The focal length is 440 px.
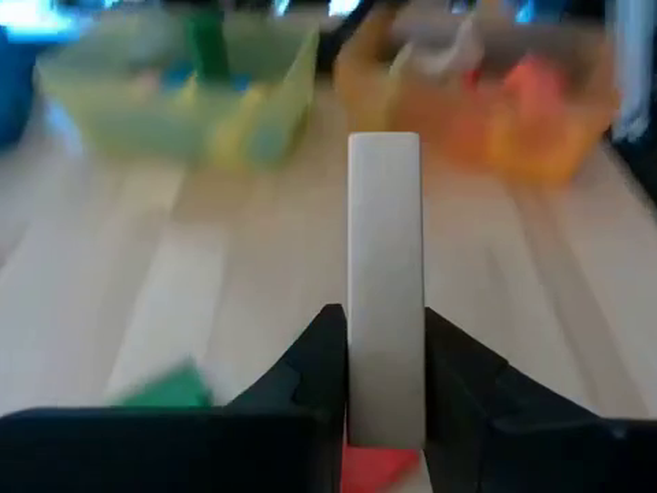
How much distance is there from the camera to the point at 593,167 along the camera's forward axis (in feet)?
1.087

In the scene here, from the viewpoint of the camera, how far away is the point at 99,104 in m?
0.313

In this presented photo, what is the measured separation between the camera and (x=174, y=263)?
0.894 feet

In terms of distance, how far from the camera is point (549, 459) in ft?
0.145

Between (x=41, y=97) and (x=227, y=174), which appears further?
(x=41, y=97)

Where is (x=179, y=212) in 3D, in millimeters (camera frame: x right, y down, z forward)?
(-102, -23, 304)

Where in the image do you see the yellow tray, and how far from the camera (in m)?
(181,93), 0.292 m

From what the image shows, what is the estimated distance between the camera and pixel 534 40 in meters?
0.364

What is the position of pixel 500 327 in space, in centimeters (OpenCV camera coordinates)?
(9.2, 4.4, 23.7)

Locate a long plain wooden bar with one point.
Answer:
[385, 280]

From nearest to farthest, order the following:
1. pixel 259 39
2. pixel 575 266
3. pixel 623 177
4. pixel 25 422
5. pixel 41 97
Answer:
pixel 25 422
pixel 575 266
pixel 623 177
pixel 259 39
pixel 41 97

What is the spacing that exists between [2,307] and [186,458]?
28.0cm

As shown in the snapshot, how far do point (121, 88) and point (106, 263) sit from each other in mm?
120

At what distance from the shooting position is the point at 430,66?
0.366 metres

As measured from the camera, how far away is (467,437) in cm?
6.4

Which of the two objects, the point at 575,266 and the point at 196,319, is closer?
the point at 196,319

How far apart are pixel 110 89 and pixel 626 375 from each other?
35.1cm

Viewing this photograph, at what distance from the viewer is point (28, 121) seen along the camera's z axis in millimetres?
390

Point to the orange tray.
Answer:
(483,82)

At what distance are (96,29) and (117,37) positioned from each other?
2.3 cm
